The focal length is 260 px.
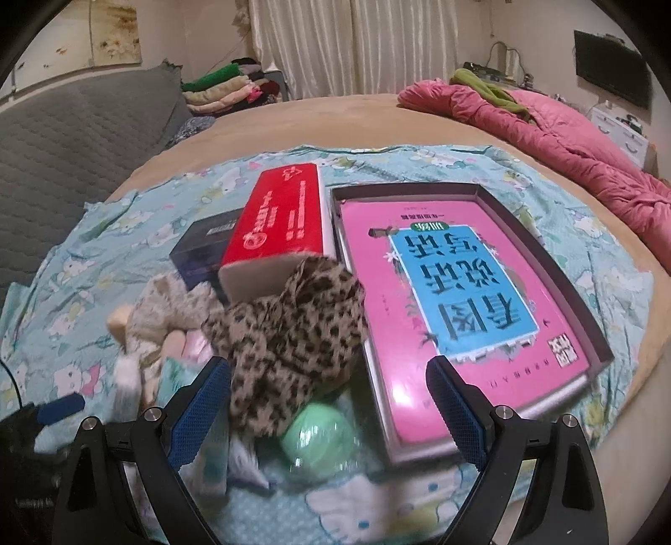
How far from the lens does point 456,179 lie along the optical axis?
1.292 ft

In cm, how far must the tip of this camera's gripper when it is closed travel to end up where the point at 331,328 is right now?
1.6

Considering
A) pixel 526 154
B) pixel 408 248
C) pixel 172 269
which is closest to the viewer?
pixel 408 248

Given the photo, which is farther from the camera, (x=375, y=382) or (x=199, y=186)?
(x=199, y=186)

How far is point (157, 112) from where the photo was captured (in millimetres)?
921

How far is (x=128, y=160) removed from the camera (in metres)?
0.736

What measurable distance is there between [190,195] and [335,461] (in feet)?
1.735

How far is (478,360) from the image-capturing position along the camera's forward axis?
17.3 cm

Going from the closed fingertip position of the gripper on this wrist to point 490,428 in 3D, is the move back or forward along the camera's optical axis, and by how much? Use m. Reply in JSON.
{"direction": "back", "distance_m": 0.070}

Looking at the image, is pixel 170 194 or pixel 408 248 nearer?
pixel 408 248

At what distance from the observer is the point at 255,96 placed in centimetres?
140.2

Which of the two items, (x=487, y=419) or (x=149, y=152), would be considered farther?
(x=149, y=152)

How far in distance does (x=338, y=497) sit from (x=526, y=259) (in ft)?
1.005

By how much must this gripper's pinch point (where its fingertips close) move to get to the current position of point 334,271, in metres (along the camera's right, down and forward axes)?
(0.001, -0.045, 0.011)

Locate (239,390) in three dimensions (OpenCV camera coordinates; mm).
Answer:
(-44, 50, 112)

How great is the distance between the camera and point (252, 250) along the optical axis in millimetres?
158

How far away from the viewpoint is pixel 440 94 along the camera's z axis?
0.742 m

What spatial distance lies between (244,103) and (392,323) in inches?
74.74

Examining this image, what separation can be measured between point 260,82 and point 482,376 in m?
2.455

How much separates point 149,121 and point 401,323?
1.452 meters

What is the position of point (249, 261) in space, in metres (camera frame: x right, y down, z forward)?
(-0.049, -0.016, 0.153)

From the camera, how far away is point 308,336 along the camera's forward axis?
0.129 m

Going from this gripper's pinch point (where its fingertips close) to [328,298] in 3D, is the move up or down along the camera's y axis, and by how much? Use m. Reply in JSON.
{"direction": "up", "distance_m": 0.031}

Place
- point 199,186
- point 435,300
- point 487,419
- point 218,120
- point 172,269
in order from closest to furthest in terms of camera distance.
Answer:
1. point 487,419
2. point 435,300
3. point 172,269
4. point 199,186
5. point 218,120

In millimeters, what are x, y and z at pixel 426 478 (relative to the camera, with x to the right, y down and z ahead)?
(60, 120, 122)

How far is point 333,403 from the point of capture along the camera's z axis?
17.0 cm

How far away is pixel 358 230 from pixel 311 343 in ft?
0.631
